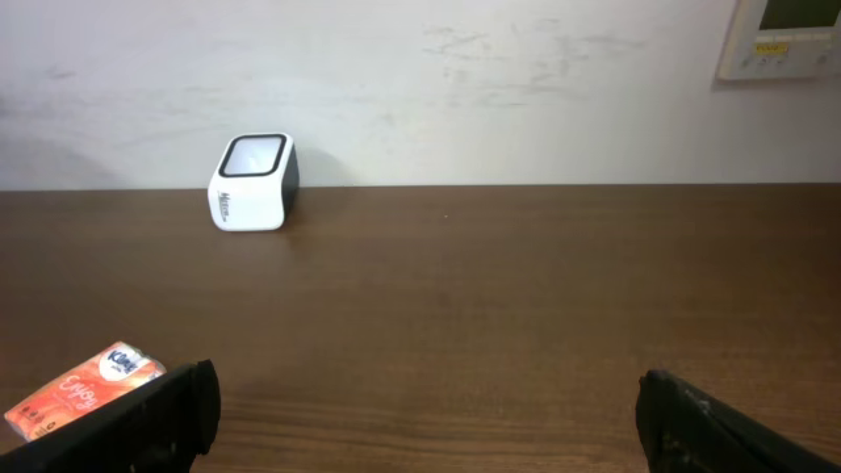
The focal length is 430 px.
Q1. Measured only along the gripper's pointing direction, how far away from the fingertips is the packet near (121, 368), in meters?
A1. 0.165 m

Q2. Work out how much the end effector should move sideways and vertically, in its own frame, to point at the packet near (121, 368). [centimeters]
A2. Left by 21.5 cm and down by 14.4 cm

